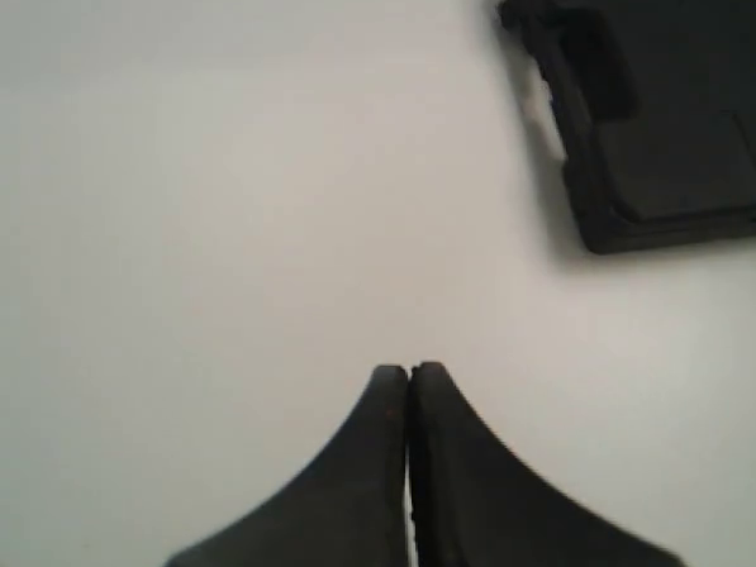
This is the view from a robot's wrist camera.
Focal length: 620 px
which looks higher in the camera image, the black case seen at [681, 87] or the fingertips the black case seen at [681, 87]
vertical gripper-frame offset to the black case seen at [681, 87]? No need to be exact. 35 millimeters up
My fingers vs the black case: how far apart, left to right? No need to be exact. 198 millimeters to the right
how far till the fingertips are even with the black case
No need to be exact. ~366 millimeters
